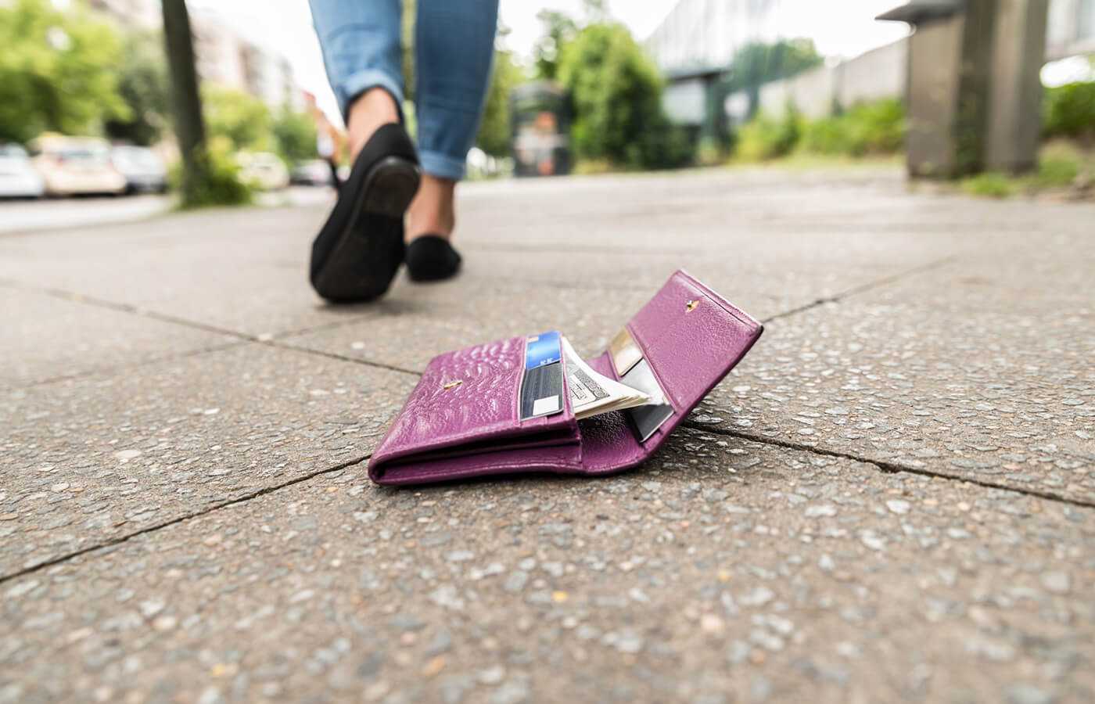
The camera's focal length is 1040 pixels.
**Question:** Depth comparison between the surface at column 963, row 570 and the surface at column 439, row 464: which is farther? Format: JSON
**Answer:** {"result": "surface at column 439, row 464"}

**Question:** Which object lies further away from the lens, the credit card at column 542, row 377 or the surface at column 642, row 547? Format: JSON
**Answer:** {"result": "credit card at column 542, row 377"}

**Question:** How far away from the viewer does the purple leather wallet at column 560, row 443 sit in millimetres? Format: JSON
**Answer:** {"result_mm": 509}

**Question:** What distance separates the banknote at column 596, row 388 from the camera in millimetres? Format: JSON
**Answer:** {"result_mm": 532}

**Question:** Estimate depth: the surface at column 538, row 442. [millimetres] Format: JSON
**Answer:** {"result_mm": 508}

